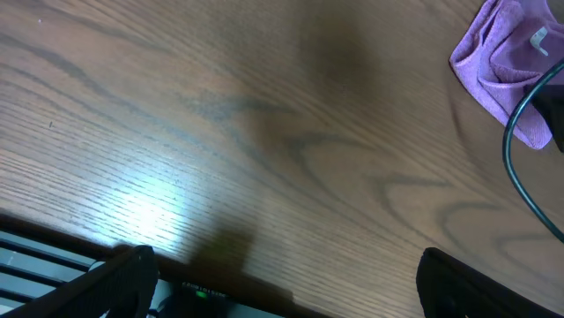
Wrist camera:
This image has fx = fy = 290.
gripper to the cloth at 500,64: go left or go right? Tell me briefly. The answer is right.
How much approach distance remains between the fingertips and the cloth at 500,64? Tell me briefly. Around 28.7 centimetres forward.
